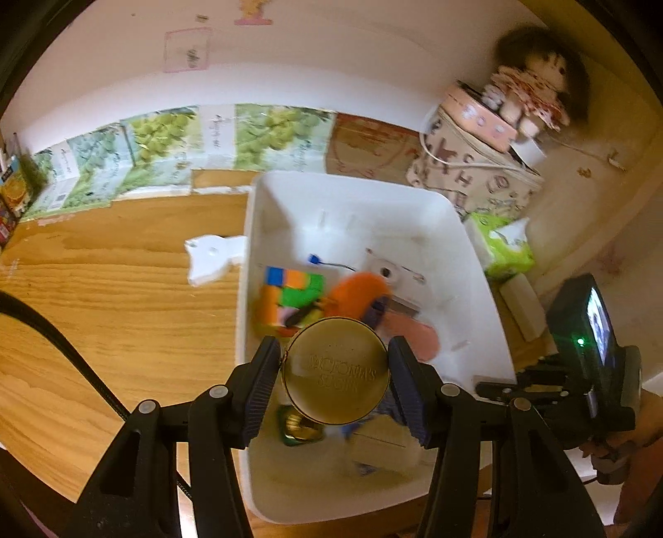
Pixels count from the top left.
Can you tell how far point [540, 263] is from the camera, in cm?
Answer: 34.0
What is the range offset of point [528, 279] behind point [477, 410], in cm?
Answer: 30.3
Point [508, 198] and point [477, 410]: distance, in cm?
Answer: 40.0
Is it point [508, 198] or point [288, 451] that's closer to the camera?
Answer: point [288, 451]
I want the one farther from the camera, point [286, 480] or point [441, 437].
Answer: point [286, 480]
